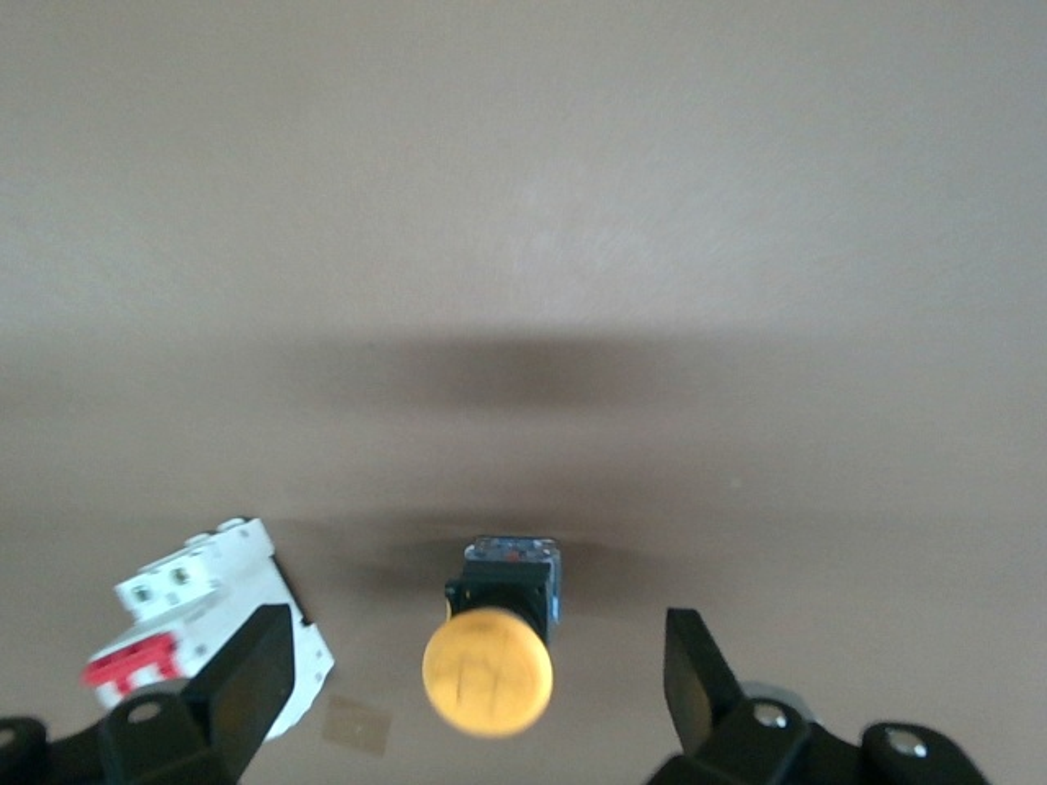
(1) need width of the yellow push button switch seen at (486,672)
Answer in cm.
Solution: 3.8 centimetres
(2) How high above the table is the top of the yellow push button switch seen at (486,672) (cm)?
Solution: 8.0 centimetres
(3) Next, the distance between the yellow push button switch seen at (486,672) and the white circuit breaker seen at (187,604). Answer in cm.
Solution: 12.0 centimetres
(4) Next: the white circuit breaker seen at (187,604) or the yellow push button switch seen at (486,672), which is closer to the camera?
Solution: the yellow push button switch
